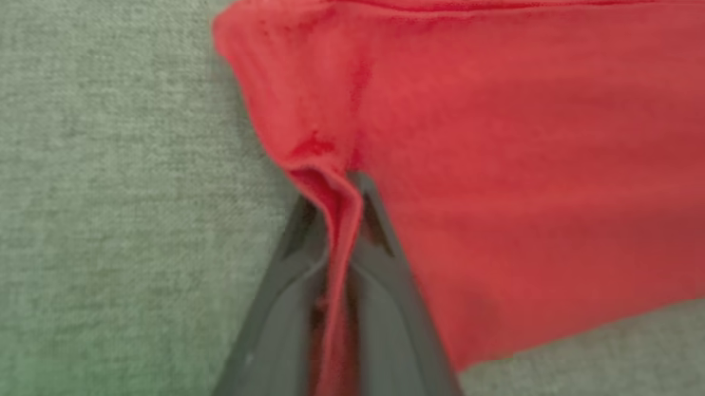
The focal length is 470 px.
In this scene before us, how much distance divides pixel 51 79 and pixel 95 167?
24 mm

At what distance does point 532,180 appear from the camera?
0.366 feet

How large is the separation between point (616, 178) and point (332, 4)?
84 millimetres

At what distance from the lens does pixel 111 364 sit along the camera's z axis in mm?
81

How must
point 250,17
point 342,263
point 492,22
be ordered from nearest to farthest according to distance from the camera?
point 342,263
point 250,17
point 492,22

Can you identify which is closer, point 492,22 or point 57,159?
point 57,159

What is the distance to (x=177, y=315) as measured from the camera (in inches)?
3.36

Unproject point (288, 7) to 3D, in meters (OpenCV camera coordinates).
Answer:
(-0.015, -0.046, 0.109)

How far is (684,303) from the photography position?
11.1cm

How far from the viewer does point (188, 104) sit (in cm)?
9.9

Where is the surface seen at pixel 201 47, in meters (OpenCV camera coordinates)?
(-0.035, -0.035, 0.105)

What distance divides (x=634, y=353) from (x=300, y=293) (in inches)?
3.01

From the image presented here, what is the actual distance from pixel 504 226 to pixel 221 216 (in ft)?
0.203

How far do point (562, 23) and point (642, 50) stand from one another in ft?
0.084

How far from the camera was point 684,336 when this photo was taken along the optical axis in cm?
10.6

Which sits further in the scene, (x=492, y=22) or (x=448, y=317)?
(x=492, y=22)

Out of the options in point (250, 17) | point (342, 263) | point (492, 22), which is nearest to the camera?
point (342, 263)

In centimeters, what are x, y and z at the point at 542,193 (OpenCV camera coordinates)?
(4.5, -0.1, 11.1)

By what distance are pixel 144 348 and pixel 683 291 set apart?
0.395 feet

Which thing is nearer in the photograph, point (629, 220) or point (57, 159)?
point (57, 159)

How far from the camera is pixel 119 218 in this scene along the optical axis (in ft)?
0.290

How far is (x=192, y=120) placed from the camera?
98 millimetres

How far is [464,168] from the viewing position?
10.9 centimetres
